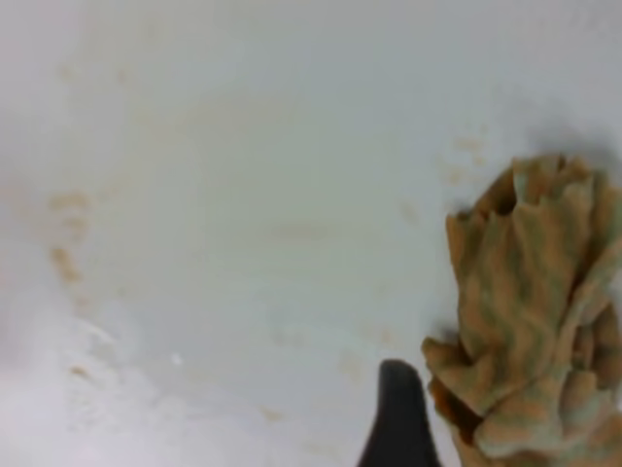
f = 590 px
**Question:** I need to know if the spot at pixel (517, 134) is closer than 10 centimeters to the camera.
**Answer:** no

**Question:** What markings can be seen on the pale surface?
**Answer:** Brownish smudges and spots

**Question:** Need depth of the rag at (530, 321) from the camera. I need it in centimetres. Answer in a sentence.
**Answer:** That's 20.6 centimeters.

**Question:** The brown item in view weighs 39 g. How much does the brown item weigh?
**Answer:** The brown item weighs 39 g.

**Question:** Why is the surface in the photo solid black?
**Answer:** The surface isn't black; it is a pale whitish colour with some brownish marks.

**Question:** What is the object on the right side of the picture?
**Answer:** A crumpled cloth

